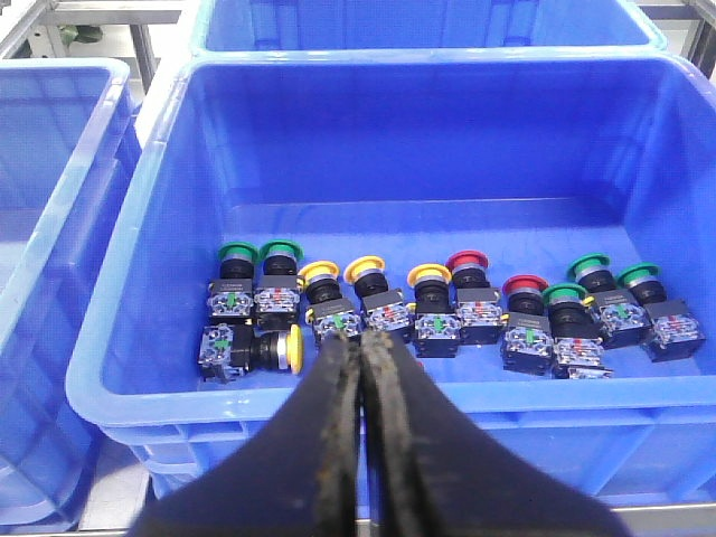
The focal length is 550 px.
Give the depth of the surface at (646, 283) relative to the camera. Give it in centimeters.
46.4

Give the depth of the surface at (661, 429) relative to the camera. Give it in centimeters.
28.7

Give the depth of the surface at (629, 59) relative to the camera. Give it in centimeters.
46.9

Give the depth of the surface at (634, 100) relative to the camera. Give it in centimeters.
49.4

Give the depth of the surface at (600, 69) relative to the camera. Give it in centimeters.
47.3

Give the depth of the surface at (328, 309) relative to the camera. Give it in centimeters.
44.1

